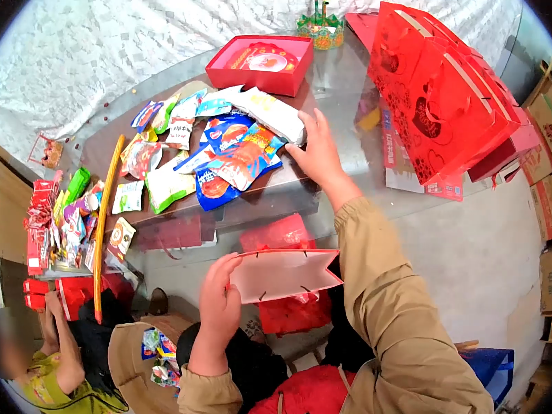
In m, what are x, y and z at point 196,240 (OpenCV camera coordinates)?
(-0.285, 0.119, 0.723)

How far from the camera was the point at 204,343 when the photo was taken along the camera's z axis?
27.5 centimetres

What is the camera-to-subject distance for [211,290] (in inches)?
11.84

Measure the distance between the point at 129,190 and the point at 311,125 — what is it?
0.517 meters

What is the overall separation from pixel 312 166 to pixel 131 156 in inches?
20.60

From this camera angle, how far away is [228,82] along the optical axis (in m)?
0.538

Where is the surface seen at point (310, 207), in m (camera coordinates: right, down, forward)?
(0.141, 0.001, 0.864)

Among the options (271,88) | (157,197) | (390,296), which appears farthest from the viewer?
(271,88)

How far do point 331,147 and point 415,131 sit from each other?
209 mm

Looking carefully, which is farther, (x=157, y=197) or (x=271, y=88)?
(x=271, y=88)

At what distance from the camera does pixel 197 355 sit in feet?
0.896

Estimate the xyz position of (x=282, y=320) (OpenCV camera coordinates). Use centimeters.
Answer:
(1.8, 32.3, 54.5)

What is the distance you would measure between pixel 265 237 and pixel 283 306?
0.680 feet

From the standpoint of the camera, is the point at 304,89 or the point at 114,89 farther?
the point at 114,89

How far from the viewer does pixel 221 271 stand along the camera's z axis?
316 mm

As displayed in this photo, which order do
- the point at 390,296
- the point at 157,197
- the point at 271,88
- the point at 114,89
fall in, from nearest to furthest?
the point at 390,296, the point at 157,197, the point at 271,88, the point at 114,89

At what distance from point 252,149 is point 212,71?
0.317 metres

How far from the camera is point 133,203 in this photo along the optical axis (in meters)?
0.490

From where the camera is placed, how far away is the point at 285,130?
42.5 centimetres

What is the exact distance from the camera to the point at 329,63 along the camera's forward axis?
1076mm

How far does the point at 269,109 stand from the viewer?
0.436 m

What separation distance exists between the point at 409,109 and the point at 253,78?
1.375ft
